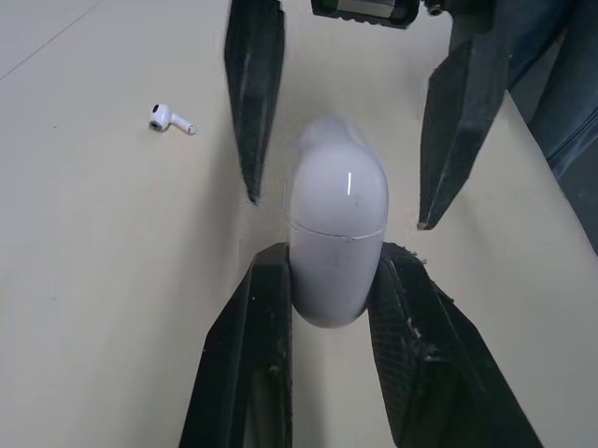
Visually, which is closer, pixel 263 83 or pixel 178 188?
pixel 263 83

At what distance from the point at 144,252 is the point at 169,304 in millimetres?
31

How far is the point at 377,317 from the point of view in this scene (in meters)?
0.077

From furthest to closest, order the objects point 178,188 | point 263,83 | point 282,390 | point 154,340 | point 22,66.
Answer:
point 22,66 → point 178,188 → point 154,340 → point 263,83 → point 282,390

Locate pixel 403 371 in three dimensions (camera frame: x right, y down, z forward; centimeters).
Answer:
(1.9, 2.6, 6.5)

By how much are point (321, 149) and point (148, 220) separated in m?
0.137

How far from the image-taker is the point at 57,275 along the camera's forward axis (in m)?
0.160

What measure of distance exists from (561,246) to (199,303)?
0.188 meters

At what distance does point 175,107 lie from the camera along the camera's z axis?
0.244 meters

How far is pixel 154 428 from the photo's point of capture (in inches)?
4.91

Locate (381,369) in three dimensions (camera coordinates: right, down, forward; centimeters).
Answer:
(1.7, 3.0, 7.5)

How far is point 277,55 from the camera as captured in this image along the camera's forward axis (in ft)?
0.332

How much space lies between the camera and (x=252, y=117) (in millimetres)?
96

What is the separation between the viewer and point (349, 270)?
0.073 metres

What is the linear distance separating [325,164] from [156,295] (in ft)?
0.387

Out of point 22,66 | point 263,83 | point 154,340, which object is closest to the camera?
point 263,83

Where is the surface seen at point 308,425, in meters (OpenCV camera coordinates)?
(0.003, 0.071, 0.129)

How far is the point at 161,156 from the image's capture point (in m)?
0.213

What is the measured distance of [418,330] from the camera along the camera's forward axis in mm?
63

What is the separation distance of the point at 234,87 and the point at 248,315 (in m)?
0.062

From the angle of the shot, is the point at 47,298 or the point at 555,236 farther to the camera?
the point at 555,236

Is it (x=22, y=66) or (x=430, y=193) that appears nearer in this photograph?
(x=430, y=193)
